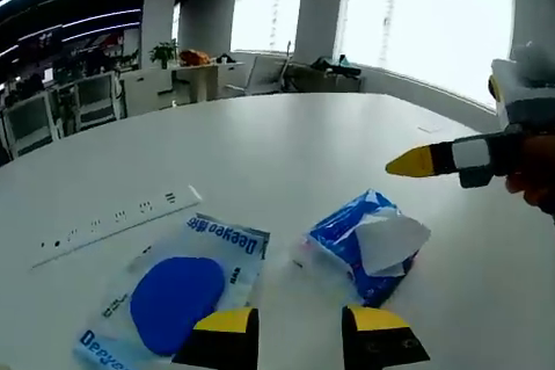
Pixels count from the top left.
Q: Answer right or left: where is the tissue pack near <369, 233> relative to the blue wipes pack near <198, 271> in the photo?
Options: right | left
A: right
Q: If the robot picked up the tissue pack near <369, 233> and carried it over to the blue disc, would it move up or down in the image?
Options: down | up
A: down
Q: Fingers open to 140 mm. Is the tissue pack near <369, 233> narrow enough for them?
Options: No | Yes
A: Yes
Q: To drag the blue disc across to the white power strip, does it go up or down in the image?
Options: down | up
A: up
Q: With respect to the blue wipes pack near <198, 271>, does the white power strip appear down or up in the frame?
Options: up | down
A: up
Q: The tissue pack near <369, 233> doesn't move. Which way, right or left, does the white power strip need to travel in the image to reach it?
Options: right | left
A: right
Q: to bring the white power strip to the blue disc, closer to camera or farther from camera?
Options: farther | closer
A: closer
